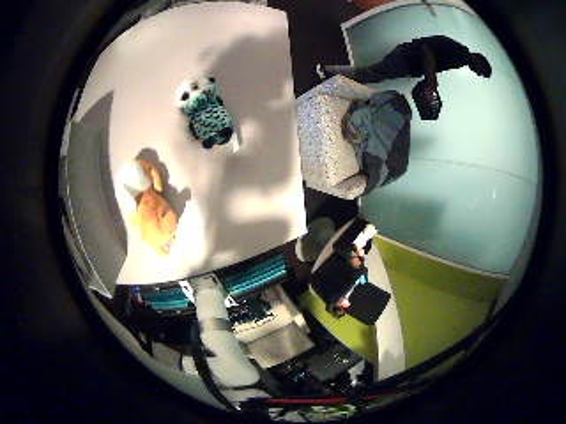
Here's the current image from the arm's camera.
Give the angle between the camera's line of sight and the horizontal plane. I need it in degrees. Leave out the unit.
56

